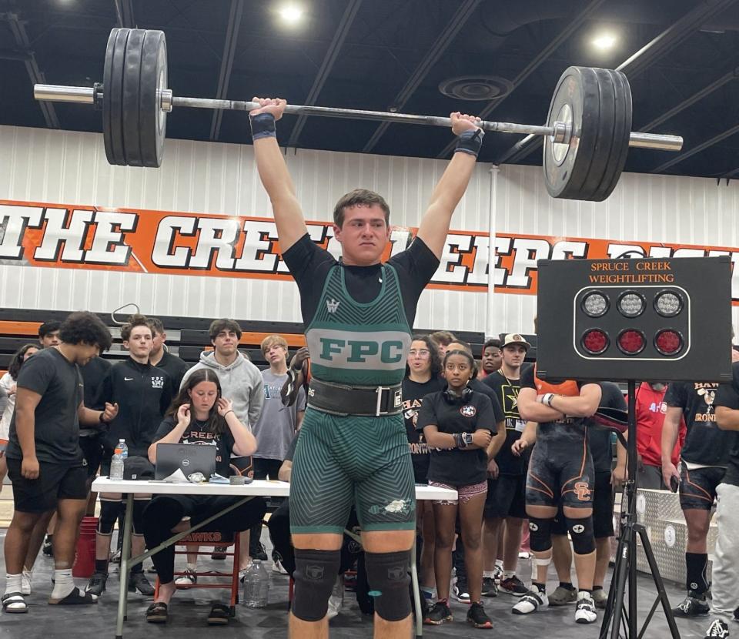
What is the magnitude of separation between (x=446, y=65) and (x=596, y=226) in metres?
3.71

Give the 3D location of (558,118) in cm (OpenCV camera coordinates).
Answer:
(84, -89, 366)

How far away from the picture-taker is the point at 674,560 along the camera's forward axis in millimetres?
5316

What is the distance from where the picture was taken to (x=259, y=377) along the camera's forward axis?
5.38m

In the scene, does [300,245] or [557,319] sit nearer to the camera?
[300,245]

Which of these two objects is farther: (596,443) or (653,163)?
(653,163)

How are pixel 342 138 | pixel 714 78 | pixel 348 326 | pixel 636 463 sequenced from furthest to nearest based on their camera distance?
pixel 342 138
pixel 714 78
pixel 636 463
pixel 348 326

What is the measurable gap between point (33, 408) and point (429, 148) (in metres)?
7.38

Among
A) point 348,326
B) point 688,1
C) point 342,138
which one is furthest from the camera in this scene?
point 342,138

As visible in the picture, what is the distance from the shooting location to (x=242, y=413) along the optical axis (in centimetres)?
523

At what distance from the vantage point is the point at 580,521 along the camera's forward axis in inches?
167

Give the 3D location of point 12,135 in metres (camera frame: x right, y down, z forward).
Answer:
(-4.26, -2.19, 9.84)

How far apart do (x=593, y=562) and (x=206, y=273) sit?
22.3 ft

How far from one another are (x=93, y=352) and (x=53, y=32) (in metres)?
5.02

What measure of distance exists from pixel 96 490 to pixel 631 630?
7.42 ft

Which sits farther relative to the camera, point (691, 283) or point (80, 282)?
point (80, 282)

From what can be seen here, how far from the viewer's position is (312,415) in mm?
2367

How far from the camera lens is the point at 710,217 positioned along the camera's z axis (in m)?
11.2

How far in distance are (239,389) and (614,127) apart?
2.92 m

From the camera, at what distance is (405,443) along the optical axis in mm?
2395

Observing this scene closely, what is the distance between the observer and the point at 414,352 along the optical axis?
15.2 ft

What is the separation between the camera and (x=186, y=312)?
392 inches

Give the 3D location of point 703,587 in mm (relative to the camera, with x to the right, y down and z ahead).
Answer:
(1747, 1397, 4305)
